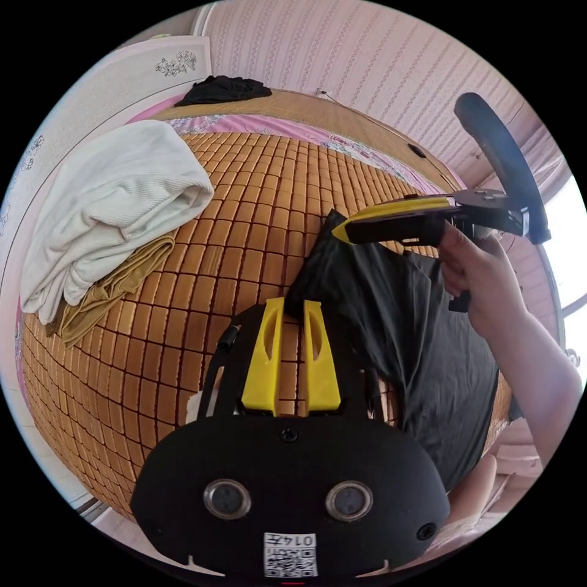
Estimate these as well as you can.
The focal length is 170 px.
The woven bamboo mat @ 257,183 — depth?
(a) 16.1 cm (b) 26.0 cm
(b) 26.0 cm
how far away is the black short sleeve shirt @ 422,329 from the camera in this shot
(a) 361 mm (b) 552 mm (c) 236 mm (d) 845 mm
(c) 236 mm
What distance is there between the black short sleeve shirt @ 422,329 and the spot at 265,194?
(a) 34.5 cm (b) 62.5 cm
(a) 34.5 cm
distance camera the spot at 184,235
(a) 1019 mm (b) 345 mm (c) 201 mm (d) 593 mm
(c) 201 mm
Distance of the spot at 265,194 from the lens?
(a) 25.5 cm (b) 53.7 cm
(a) 25.5 cm
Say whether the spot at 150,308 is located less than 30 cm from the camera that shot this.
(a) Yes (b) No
(a) Yes
